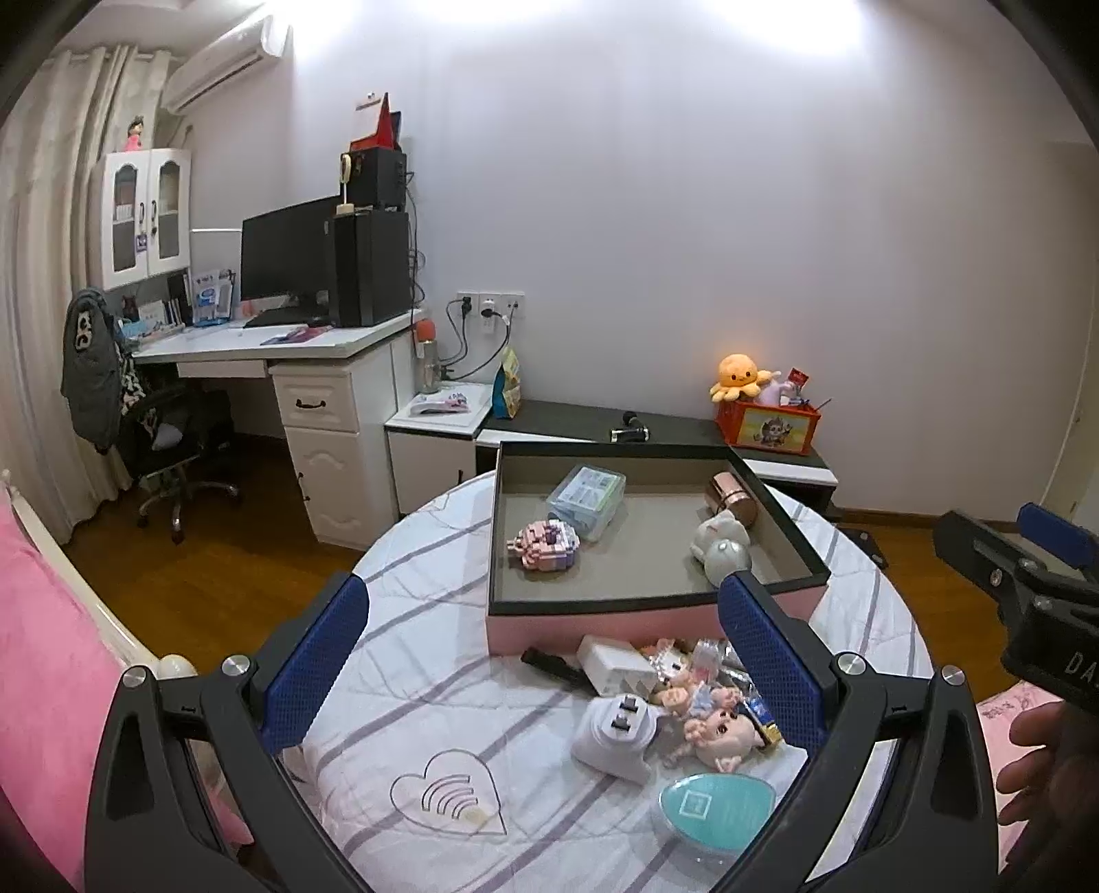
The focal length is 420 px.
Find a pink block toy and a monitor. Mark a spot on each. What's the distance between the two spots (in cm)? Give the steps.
Pink block toy: pixel (545, 545), depth ≈ 36.2 cm
Monitor: pixel (288, 255), depth ≈ 127.2 cm
Gap across the image ≈ 126.4 cm
Depth gap = 127.2 - 36.2 = 91.0 cm
Distance = √(gap across the image² + depth gap²) = √(126.4² + 91.0²) = 155.7 cm
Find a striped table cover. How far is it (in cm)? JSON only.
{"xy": [439, 660], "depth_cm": 27.6}
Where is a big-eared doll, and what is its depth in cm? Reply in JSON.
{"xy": [725, 739], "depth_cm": 19.5}
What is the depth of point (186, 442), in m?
1.236
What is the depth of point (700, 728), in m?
0.202
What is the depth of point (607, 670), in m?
0.237
